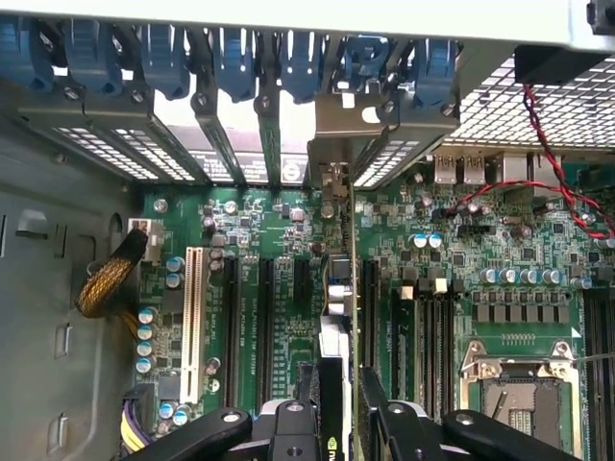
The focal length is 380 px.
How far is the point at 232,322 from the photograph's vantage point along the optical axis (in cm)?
22.1

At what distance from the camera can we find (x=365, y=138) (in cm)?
13.6

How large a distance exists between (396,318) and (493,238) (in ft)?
0.26

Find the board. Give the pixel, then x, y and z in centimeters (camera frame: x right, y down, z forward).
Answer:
(251, 231), at (-3.3, -0.2, 22.8)

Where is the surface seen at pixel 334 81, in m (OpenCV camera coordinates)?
(0.009, -0.051, 0.125)

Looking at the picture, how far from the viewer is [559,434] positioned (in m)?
0.23

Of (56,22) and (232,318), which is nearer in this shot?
(56,22)

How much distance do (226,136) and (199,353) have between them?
127 millimetres

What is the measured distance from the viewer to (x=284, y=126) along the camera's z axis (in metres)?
0.14

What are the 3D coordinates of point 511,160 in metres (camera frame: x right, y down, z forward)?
(0.117, -0.042, 0.214)

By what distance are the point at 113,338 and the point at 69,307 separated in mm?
47

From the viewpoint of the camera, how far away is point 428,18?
0.278 feet

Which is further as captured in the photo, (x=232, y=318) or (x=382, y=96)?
(x=232, y=318)

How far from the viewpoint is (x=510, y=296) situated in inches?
9.19

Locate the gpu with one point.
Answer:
[337,318]

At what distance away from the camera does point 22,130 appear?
0.13m

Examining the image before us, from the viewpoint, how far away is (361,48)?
0.12 metres

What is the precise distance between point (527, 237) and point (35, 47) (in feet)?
0.85
